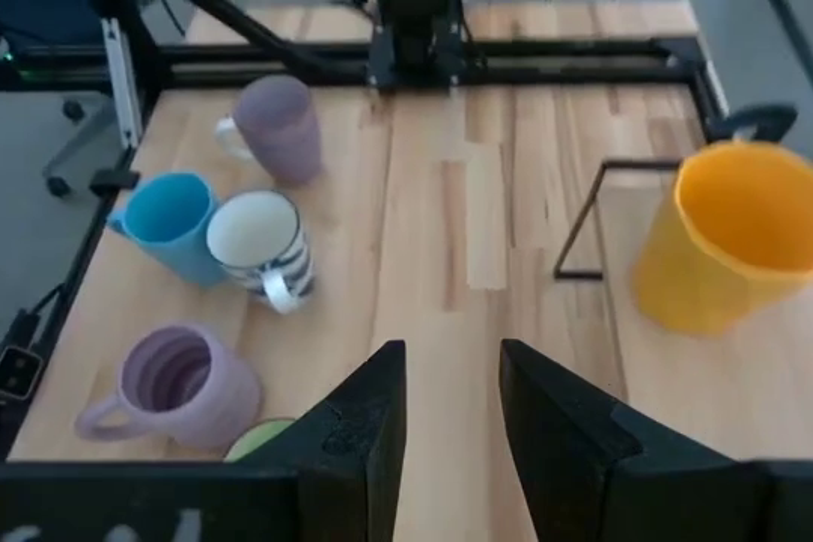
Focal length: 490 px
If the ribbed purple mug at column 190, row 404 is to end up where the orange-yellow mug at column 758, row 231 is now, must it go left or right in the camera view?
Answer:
right
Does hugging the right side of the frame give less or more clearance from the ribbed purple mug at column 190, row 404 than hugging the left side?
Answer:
more
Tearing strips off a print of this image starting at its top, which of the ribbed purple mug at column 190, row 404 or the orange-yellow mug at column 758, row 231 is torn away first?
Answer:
the orange-yellow mug
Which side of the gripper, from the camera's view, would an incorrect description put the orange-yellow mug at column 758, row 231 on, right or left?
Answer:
left
